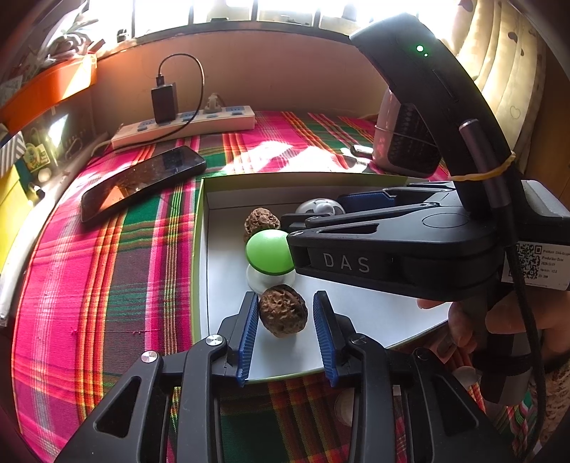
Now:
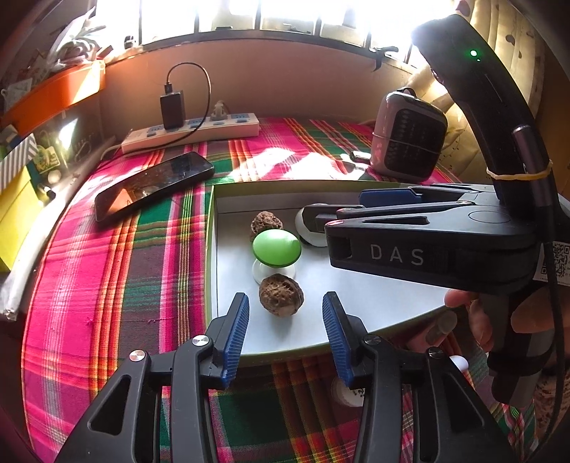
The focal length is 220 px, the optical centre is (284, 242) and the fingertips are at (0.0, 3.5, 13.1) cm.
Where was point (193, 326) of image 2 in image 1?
[181, 339]
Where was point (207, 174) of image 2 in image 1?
[198, 169]
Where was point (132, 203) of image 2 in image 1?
[119, 201]
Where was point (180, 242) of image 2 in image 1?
[168, 244]
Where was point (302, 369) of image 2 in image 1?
[303, 388]
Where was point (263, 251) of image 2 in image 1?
[257, 255]
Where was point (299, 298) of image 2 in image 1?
[302, 312]
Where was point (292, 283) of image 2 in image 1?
[292, 294]
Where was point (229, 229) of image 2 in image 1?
[221, 228]
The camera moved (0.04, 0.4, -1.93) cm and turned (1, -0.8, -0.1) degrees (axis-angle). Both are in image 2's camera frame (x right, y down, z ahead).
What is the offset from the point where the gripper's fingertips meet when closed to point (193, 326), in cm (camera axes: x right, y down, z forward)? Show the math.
Match in image 1: (181, 339)
Lens distortion: too large to triangulate
Depth ≈ 13.6 cm
Right of the camera ≈ -6.4 cm
Down from the camera ≈ 5.9 cm
Offset = (right, down, depth) − fingertips = (-6.4, 5.9, 13.6) − (0.0, 3.5, 13.1) = (-6.4, 2.4, 0.5) cm
Between the fingers? no
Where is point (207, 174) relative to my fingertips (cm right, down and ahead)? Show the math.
Match in image 1: (198, 169)
Lens distortion: small
Corrected for the turn = (198, 169) rotated by (-1, 0.8, 0.1) degrees = (202, 173)
Shift in x = 202 − 207 = -5 px, too small to triangulate
Depth ≈ 24.8 cm
Right of the camera ≈ -9.5 cm
Down from the camera ≈ -8.2 cm
Offset = (right, down, depth) − fingertips = (-9.5, -8.2, 24.8) − (0.0, 3.5, 13.1) = (-9.5, -11.7, 11.7) cm
Between the fingers? no
